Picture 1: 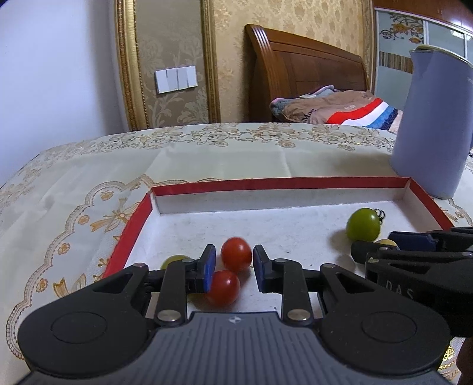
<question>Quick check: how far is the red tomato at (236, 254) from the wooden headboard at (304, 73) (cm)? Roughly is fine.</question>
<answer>136 cm</answer>
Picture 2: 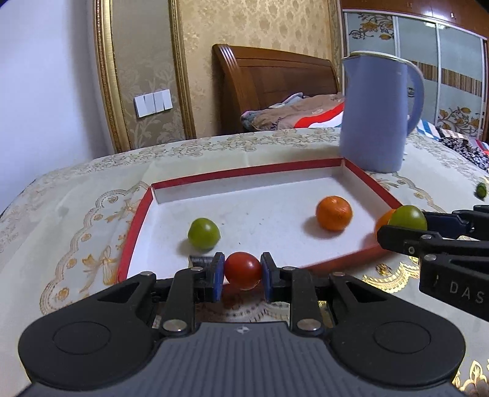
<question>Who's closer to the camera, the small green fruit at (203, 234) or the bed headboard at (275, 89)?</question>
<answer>The small green fruit</answer>
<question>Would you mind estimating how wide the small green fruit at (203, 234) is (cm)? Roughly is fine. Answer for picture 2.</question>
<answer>3 cm</answer>
